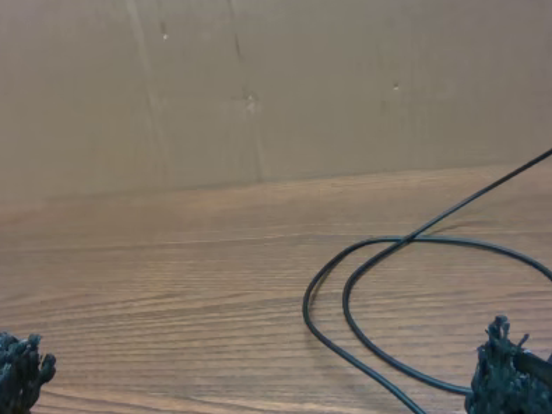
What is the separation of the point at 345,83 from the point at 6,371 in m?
0.551

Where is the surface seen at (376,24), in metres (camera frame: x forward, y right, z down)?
(0.542, 0.121, -0.219)

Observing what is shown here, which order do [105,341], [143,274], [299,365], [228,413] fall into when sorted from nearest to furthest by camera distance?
1. [228,413]
2. [299,365]
3. [105,341]
4. [143,274]

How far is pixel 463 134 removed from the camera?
58.1 cm

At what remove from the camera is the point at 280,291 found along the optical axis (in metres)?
0.427

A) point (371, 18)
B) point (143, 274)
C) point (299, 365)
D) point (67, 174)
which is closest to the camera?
point (299, 365)

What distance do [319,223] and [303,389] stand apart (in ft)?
0.773

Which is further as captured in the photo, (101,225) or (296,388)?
(101,225)

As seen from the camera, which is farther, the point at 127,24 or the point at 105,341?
the point at 127,24

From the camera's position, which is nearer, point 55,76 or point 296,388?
point 296,388

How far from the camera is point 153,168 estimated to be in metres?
0.693

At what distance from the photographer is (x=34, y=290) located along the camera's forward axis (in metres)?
0.500

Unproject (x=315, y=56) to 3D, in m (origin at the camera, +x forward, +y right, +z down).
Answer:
(0.573, 0.049, -0.191)

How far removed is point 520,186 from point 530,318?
22.6cm

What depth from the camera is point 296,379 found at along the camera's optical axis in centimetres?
33.2

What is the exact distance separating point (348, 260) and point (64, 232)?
40.3 centimetres

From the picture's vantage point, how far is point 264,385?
33.1 cm

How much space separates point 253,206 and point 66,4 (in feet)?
1.244

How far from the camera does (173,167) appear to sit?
68.5cm

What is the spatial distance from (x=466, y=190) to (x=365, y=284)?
206 mm

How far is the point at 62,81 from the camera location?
0.657m

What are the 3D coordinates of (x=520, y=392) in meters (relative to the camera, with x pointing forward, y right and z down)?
(0.082, 0.043, 0.033)

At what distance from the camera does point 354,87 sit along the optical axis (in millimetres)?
581
